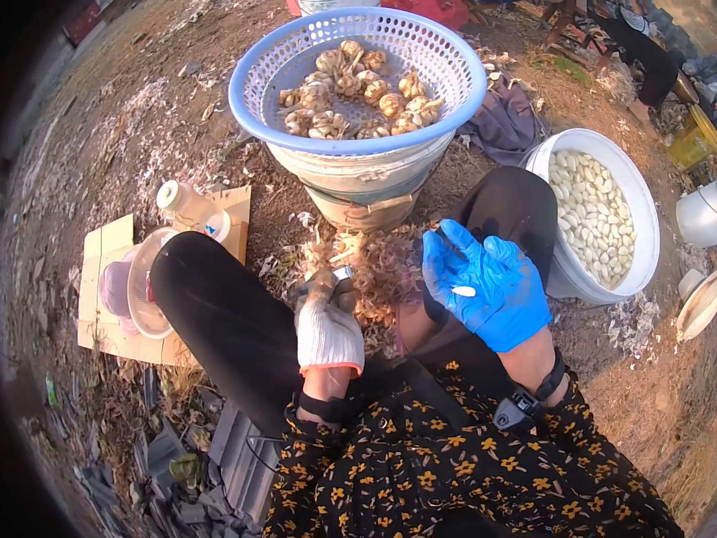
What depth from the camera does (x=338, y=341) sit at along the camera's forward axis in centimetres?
32.6

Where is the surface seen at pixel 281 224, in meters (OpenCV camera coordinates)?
(-0.212, -0.120, 0.723)

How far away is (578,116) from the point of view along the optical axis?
0.735m

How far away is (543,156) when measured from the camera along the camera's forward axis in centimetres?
32.2

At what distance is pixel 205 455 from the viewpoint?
0.559 m

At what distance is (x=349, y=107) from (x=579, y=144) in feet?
1.422

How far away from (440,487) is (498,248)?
8.80 inches

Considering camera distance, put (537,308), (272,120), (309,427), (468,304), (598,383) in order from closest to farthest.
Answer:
1. (537,308)
2. (468,304)
3. (309,427)
4. (272,120)
5. (598,383)

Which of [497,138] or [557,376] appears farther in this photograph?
[497,138]

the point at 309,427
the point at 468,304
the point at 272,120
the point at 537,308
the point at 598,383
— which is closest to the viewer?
the point at 537,308

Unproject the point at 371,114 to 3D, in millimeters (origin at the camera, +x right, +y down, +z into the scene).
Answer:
(12, -246, 392)

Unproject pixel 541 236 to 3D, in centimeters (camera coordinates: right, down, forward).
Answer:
(21.3, -3.9, 27.0)

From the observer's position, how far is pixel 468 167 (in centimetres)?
70.2

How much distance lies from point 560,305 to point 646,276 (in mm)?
358

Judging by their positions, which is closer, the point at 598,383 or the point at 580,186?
the point at 580,186

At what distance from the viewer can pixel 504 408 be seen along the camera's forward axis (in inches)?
8.36

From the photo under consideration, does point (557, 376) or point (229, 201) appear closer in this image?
point (557, 376)

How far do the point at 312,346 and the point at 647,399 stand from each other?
4.341 ft

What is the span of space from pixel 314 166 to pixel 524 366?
1.129ft

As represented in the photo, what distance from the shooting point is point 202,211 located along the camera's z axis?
2.023ft

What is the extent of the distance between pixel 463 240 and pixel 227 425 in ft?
2.254

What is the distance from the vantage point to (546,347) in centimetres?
21.6

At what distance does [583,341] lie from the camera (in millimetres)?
605
